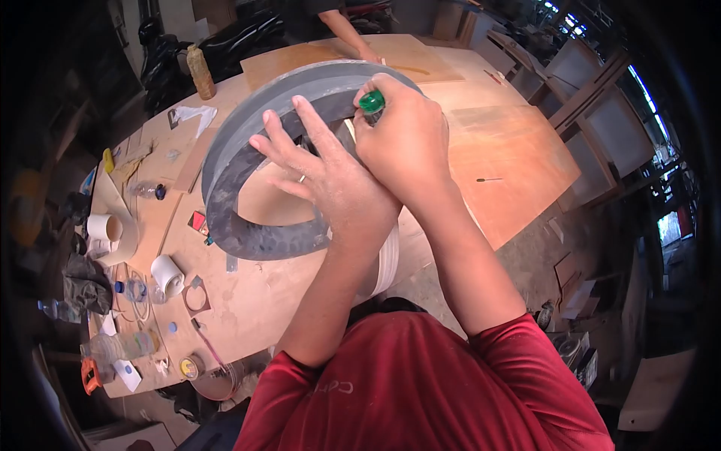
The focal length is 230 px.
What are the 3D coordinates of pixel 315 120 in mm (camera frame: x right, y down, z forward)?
(-43, -107, 197)

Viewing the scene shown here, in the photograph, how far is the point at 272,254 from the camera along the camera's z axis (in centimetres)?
51.7

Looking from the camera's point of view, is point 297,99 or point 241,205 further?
point 241,205

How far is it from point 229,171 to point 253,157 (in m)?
0.034

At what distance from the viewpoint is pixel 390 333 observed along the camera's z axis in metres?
0.345

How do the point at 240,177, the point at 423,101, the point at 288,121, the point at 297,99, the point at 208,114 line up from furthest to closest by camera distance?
1. the point at 208,114
2. the point at 240,177
3. the point at 288,121
4. the point at 297,99
5. the point at 423,101

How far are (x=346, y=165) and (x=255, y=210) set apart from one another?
0.566m

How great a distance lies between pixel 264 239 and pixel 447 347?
1.470 ft

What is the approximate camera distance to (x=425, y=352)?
0.267 metres

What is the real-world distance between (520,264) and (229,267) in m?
2.094

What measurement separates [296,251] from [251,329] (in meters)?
0.277

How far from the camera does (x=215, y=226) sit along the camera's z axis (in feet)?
1.015

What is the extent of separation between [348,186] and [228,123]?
190 millimetres

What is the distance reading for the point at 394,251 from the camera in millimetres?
302

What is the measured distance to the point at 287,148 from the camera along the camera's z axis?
0.665ft

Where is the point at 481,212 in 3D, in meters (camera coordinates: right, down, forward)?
(0.420, -0.076, 0.731)

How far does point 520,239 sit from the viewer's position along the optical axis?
65.46 inches

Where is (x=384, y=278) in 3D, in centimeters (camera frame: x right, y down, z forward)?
(3.4, 6.5, 33.0)

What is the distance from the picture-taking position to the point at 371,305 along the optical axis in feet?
4.640

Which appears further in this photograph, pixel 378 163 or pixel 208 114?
pixel 208 114

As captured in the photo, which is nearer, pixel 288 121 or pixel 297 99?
pixel 297 99

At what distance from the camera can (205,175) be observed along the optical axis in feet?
0.948

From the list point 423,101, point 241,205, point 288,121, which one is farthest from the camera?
point 241,205
